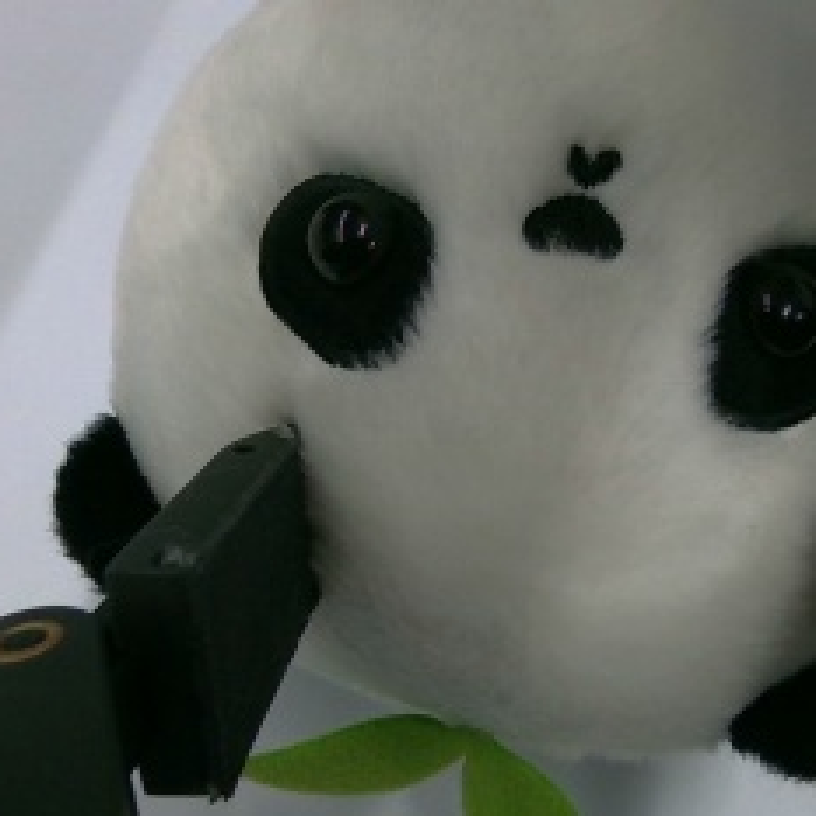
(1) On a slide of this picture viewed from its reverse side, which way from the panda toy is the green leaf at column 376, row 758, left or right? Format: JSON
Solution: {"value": "right"}
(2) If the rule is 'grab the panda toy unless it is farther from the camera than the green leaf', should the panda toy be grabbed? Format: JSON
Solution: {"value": "yes"}
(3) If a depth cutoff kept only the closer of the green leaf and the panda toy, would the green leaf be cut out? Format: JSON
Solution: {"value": "yes"}
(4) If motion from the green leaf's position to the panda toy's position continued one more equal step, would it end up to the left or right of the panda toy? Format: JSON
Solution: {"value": "right"}
